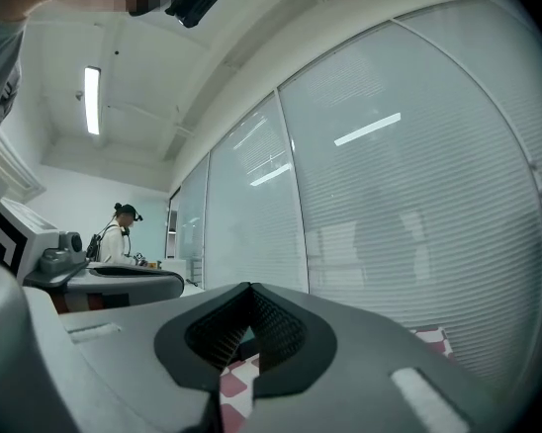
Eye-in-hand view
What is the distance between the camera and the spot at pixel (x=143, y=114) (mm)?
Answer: Around 1718 mm.
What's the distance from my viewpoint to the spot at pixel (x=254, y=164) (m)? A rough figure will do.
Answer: Around 1.02 m.
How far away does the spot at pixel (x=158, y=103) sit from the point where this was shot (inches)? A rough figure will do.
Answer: Around 64 in.
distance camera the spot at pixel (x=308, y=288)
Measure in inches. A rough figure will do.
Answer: Around 25 in.
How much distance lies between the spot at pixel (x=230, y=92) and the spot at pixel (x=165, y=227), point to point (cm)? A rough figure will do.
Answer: Around 272 cm.
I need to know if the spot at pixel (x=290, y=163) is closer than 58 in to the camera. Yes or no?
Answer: Yes.
